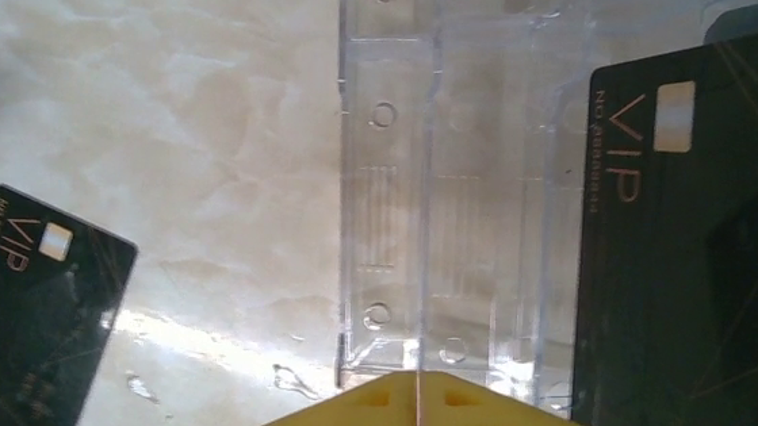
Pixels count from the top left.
**Question:** To move the credit cards at 42,319 toward the middle of the image, do I slide it left or right?
**Answer:** Right.

**Question:** After giving the photo a quarter turn to the right, is the gripper above or below the credit cards at 42,319?
**Answer:** Below.

